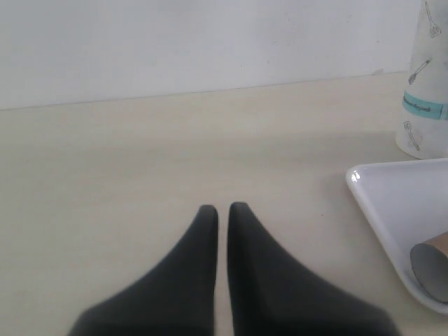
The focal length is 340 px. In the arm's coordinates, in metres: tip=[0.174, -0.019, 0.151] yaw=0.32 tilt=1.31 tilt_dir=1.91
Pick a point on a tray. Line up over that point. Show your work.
Tray: at (391, 210)
Going straight down, the gripper lands: below the image
Error right in the image ≈ 0.162 m
Error up in the image ≈ 0.176 m
Image right, in the arm's axes = (cos(yaw), sin(yaw)) = (cos(0.32), sin(0.32)) = (0.949, 0.315)
Image up, in the arm's axes = (-sin(yaw), cos(yaw)) = (-0.315, 0.949)
Move = error right × image right + error up × image up = 0.162 × (0.949, 0.315) + 0.176 × (-0.315, 0.949) = (0.098, 0.218) m
New position = tip + move = (0.174, -0.019) + (0.098, 0.218) = (0.272, 0.199) m
Length of the move = √(0.098² + 0.218²) = 0.239 m
Lined up to begin with (within 0.02 m)? 0.239 ≥ 0.02, so no
